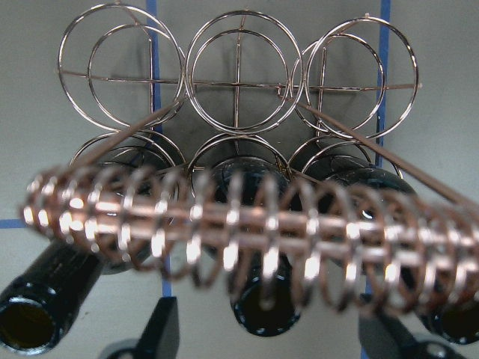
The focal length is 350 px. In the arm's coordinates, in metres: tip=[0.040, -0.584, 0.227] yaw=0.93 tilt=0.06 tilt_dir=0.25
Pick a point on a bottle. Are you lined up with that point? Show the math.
Bottle: pixel (40, 303)
Spot straight below the gripper: (267, 307)
Error right in the image ≈ -0.084 m
Error up in the image ≈ 0.022 m
Image right, in the arm's axes = (cos(yaw), sin(yaw)) = (cos(0.93), sin(0.93)) = (0.598, 0.802)
Image up, in the arm's axes = (-sin(yaw), cos(yaw)) = (-0.802, 0.598)
Move = error right · image right + error up · image up = -0.084 · (0.598, 0.802) + 0.022 · (-0.802, 0.598) = (-0.068, -0.054) m
Target = tip + move = (0.040, -0.584) + (-0.068, -0.054) = (-0.028, -0.638) m
Distance to move = √((-0.068)² + (-0.054)²) = 0.087 m
Lined up (within 0.02 m)? 0.087 ≥ 0.02, so no
